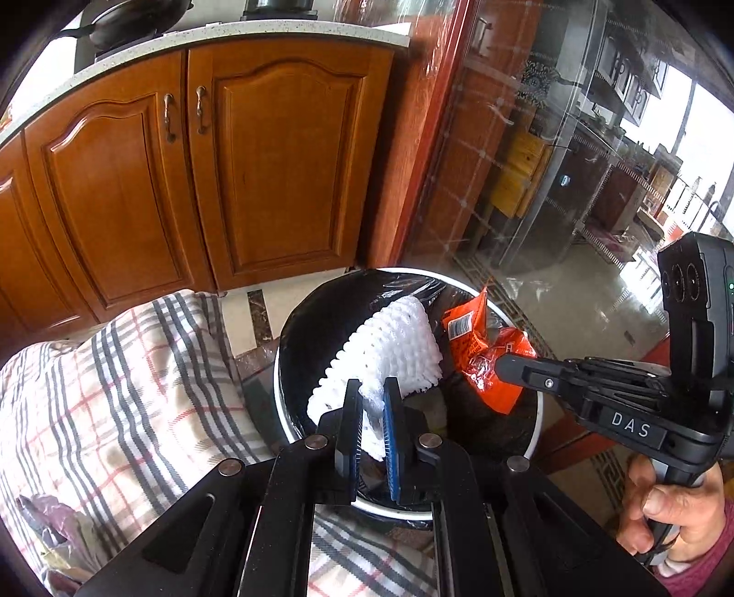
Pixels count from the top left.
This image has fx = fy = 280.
Determine the distance from the point at (140, 381) to the point at (310, 207). [inches] Tell me briefly.
Answer:
About 25.2 inches apart.
Next, the distance between the point at (413, 165) and the point at (446, 158). [inches] Answer in a sentence.
Answer:
It's about 4.6 inches.
Distance from camera to the point at (413, 165) minus distance to the point at (269, 126): what is it, in inches? Tell me briefly.
Answer:
Approximately 5.0 inches.
For this image, determine the depth of the point at (446, 158). [inches] Answer in a sentence.
Answer:
The point at (446, 158) sits about 20.5 inches away.
